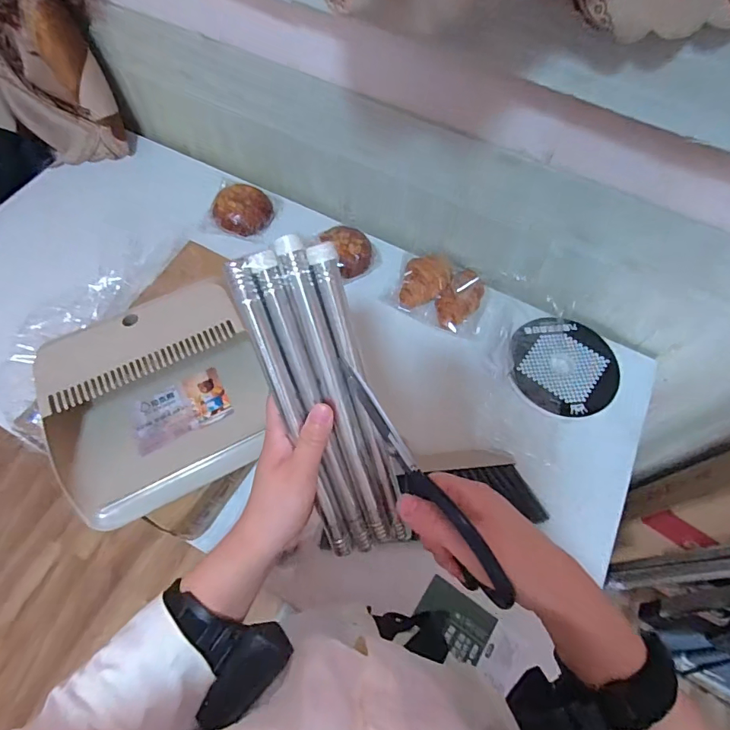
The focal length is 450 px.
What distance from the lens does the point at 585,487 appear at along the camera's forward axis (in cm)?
66.4

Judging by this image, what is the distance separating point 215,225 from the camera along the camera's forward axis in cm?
84.9

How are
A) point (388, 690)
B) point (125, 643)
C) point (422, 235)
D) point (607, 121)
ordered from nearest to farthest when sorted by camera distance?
point (388, 690)
point (125, 643)
point (607, 121)
point (422, 235)

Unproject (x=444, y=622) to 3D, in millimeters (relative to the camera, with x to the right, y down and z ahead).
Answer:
(101, 326, 575)

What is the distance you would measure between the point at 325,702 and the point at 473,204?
0.66 metres

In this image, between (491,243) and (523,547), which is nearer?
(523,547)

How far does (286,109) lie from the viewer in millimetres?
724

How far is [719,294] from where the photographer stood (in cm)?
63.6

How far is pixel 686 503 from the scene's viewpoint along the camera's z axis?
0.91 meters

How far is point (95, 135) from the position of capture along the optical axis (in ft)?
3.10

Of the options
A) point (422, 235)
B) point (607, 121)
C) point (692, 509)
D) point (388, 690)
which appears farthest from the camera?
point (692, 509)

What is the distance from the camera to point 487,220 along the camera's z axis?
28.37 inches

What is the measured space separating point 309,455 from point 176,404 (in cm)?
32.4

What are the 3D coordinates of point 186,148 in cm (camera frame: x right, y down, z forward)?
(-37.4, -45.4, 95.4)

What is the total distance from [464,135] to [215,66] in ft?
1.44

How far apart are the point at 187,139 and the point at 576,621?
103.0cm

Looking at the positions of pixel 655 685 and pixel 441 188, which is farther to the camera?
pixel 441 188

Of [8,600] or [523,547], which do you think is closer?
[523,547]

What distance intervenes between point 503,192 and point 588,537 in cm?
50.4

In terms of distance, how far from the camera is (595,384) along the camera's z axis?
0.72 m

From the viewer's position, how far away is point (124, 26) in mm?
769

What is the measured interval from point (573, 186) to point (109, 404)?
0.68 m

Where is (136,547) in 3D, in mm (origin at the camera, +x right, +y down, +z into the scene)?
(-619, 495, 1231)
